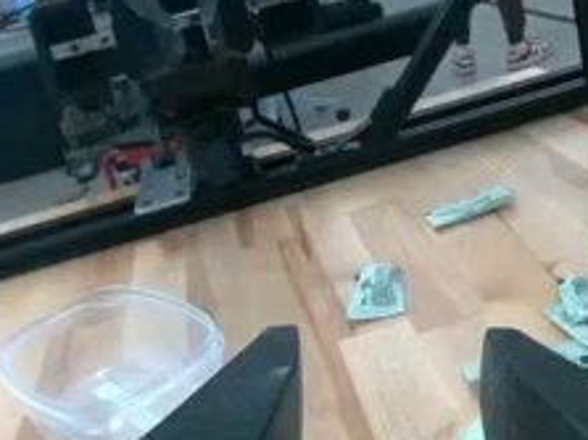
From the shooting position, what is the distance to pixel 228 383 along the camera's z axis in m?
0.09

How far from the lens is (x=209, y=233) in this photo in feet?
1.98

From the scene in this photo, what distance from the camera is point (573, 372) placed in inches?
3.51

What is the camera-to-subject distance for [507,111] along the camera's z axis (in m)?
0.65

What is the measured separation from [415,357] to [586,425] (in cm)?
34.0

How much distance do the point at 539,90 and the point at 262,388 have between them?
619mm

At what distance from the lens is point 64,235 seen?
2.118 feet

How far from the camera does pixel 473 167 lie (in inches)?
22.89

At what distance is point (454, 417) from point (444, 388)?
0.87 inches

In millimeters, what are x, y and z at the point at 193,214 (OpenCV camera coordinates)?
(-71, -4, 611)

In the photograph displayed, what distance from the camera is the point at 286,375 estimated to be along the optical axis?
89mm

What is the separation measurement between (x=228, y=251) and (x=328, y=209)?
7.4 centimetres

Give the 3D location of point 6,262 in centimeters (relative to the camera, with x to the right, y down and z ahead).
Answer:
(-21.4, 3.1, 64.2)

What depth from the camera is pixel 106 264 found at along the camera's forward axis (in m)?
0.61

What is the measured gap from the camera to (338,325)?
45.7 cm

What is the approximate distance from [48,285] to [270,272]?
0.18 m

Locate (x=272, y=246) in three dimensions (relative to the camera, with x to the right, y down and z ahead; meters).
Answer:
(-0.014, 0.017, 0.556)
